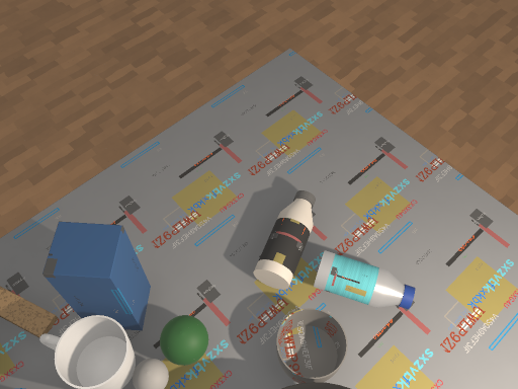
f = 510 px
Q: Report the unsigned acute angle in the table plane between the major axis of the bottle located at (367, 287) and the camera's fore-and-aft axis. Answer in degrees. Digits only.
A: 71
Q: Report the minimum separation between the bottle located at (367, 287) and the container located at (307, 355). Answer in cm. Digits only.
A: 4
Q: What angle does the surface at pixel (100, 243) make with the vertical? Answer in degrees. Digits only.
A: 90
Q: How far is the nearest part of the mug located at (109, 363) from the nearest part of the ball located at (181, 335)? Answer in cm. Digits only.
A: 3
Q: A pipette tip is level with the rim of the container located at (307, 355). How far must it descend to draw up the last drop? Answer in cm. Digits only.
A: 5
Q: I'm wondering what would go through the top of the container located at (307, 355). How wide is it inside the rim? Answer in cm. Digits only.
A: 8
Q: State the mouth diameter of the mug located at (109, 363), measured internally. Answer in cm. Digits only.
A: 8
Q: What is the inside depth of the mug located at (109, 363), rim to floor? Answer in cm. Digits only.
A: 6
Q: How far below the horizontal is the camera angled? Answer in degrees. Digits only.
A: 58
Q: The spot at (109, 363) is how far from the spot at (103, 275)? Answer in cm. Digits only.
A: 17
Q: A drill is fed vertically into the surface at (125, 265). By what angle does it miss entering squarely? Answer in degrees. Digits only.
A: 90
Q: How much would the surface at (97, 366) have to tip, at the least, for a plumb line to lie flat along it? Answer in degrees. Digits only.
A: 90
